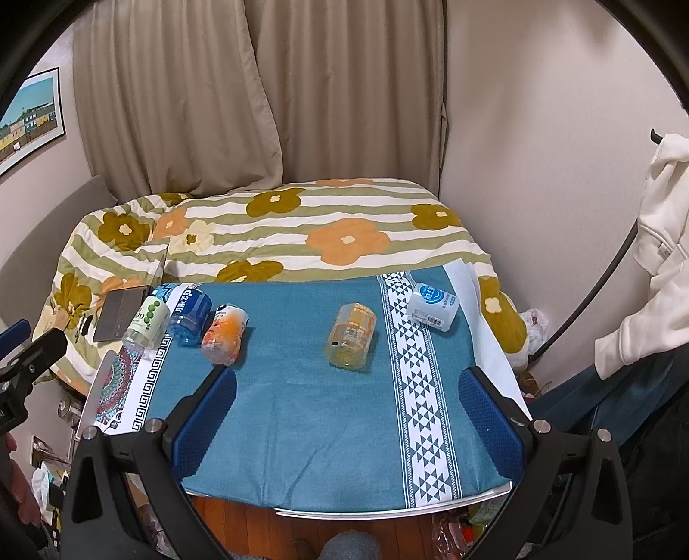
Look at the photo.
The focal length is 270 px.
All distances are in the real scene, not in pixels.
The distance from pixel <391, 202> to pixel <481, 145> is 50.3 centimeters.
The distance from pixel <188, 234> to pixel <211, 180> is 50.2 centimeters.
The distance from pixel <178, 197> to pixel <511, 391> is 179.0 centimeters.
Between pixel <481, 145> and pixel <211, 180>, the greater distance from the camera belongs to pixel <211, 180>.
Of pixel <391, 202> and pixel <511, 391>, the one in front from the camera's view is pixel <511, 391>.
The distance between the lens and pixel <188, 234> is 103.6 centimeters.
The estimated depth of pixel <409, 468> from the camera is 26.9 centimeters.
